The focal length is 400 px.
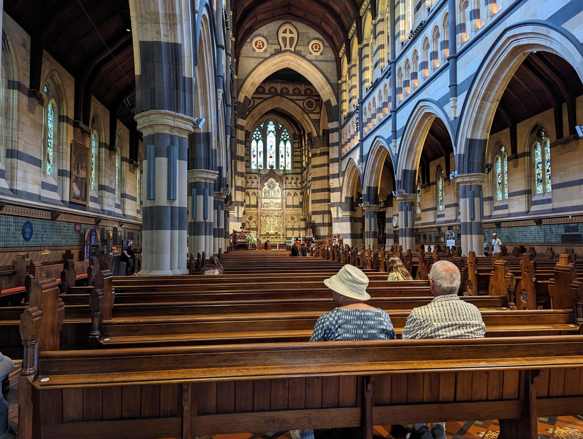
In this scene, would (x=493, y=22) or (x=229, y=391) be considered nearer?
(x=229, y=391)

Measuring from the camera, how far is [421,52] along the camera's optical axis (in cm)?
1622

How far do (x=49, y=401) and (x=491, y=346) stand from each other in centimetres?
276

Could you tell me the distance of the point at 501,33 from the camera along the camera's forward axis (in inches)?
424

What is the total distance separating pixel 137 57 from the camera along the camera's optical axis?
7680 mm

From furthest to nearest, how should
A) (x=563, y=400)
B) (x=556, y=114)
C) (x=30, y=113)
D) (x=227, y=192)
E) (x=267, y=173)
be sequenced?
(x=267, y=173)
(x=227, y=192)
(x=556, y=114)
(x=30, y=113)
(x=563, y=400)

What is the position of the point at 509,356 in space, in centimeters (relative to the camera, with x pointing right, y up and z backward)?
(147, -92, -267)

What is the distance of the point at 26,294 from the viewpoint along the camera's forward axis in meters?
5.00

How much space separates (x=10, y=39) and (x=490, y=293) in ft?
39.0

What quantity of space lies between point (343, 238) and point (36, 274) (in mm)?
25027

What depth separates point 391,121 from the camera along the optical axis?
19.1 metres

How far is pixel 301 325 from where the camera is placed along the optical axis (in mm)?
3641

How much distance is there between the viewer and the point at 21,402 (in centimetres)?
210

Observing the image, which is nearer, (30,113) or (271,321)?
(271,321)

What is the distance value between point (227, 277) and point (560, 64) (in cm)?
1336

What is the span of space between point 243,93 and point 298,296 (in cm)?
2583

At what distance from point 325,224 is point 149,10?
25.7 metres

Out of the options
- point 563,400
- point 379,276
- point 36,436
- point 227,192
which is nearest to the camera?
point 36,436

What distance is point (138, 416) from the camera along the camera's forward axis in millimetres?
2408

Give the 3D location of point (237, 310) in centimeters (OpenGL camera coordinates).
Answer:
(-57, -97, -424)

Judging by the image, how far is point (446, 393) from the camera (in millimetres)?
2648

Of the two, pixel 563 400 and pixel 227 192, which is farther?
pixel 227 192

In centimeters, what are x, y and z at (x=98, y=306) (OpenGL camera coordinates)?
(-160, -72, -329)
